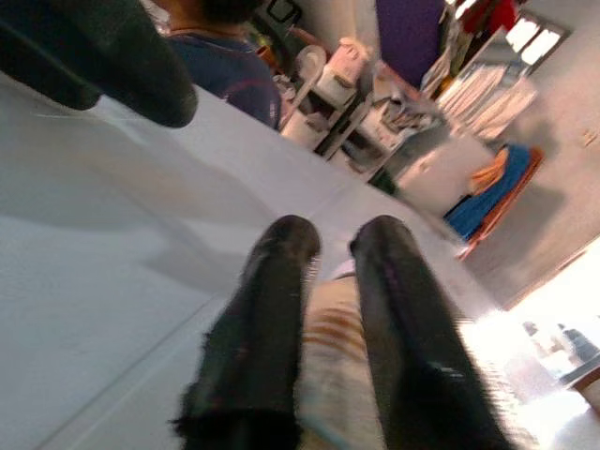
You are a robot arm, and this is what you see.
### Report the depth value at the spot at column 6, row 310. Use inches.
3.4 in

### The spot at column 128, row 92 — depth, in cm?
10.7 cm

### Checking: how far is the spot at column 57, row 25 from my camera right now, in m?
0.087 m

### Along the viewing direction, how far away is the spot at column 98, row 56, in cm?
9.5 cm

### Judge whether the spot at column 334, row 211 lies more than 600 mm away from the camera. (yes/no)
no

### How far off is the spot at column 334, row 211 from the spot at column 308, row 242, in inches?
11.1 in

